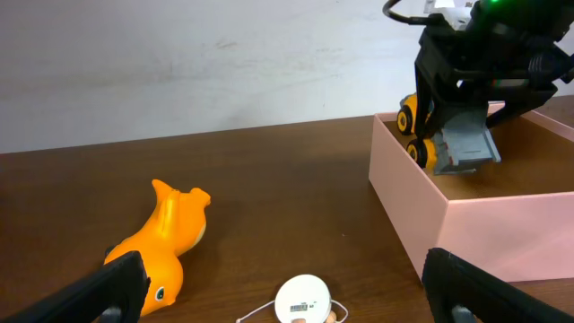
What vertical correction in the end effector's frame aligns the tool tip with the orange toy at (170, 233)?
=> down by 11.2 cm
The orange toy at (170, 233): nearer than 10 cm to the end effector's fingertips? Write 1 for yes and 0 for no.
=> 0
